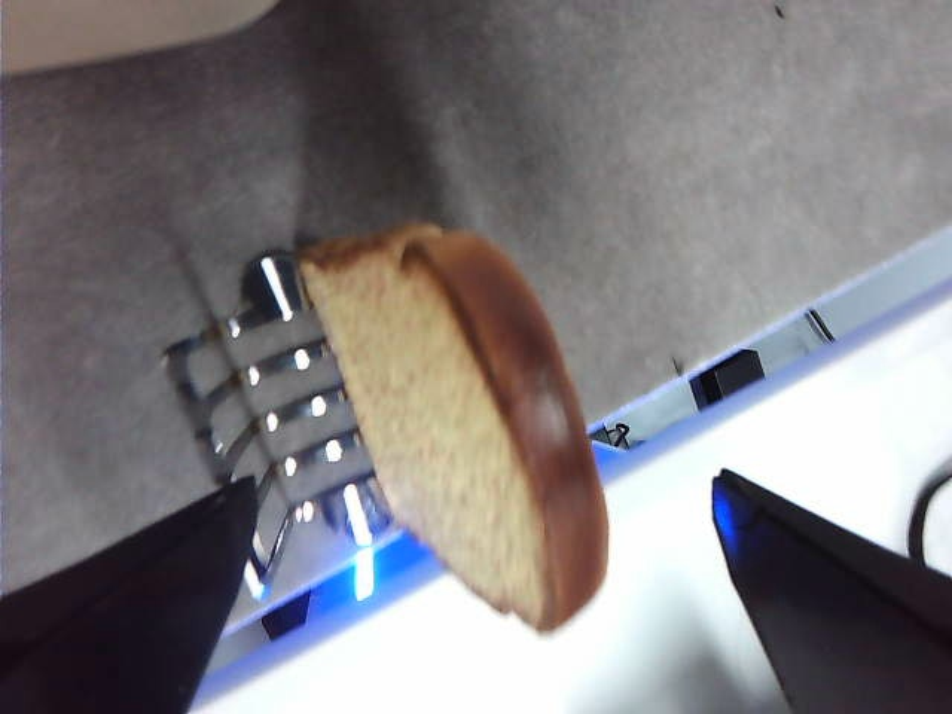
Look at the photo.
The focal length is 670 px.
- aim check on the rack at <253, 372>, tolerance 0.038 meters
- No.
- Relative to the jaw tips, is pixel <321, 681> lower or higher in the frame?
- Lower.
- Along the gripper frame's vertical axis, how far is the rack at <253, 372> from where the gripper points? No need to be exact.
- Down by 0.02 meters.
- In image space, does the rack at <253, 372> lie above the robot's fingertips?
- Yes.
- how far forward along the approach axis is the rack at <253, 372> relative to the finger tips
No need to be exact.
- 0.12 meters.
